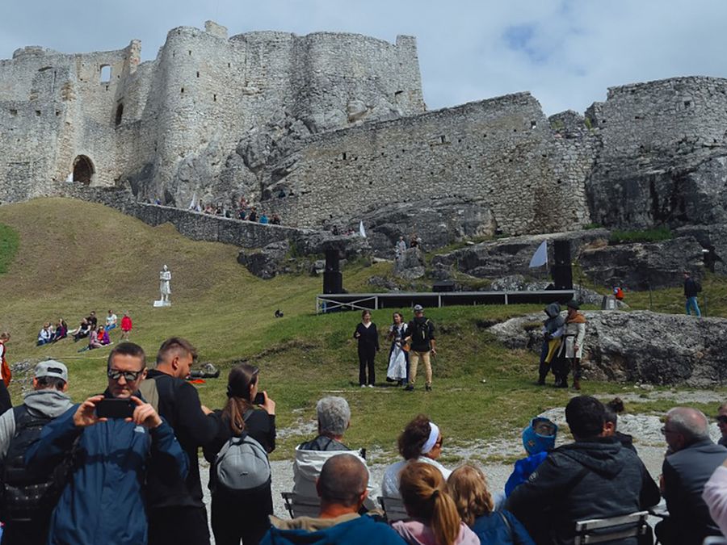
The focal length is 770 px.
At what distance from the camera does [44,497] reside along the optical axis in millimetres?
3896

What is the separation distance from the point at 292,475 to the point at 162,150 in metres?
37.3

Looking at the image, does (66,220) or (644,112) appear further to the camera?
(66,220)

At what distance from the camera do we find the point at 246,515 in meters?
4.58

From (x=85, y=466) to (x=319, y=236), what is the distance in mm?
25219

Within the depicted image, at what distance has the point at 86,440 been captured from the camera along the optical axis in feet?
12.3

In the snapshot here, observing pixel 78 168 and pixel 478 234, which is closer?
pixel 478 234

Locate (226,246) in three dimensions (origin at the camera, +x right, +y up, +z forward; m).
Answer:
(-5.65, 1.07, 31.53)

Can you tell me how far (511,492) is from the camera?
4.29 metres

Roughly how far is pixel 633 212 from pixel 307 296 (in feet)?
38.6

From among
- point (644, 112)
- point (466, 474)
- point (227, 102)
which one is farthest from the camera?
point (227, 102)

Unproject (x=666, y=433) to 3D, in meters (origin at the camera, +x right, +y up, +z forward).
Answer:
(1.68, -0.89, 4.36)

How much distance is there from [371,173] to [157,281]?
11.6m

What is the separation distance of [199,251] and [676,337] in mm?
21426

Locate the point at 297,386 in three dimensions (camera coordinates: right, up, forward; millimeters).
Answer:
(-1137, -1963, 13220)

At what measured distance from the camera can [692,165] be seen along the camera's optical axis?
1014 inches

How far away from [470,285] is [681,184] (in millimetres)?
9389

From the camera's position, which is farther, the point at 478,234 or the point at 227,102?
the point at 227,102

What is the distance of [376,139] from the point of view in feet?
115

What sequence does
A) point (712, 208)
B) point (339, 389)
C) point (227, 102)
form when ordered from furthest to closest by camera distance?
point (227, 102) > point (712, 208) > point (339, 389)

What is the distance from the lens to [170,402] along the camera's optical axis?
4.35 meters

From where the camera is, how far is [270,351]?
15.8 m

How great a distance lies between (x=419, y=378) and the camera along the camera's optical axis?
1386cm
